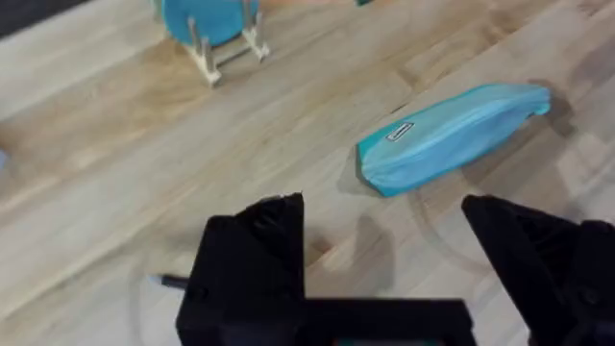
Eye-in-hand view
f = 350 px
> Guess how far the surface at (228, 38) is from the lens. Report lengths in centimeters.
42.6 cm
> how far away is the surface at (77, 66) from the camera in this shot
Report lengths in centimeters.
40.4 cm
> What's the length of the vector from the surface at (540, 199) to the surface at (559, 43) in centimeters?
24.5 cm
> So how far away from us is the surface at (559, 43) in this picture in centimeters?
51.7 cm
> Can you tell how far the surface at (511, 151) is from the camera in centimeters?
46.4 cm
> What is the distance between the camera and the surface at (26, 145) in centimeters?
37.6 cm
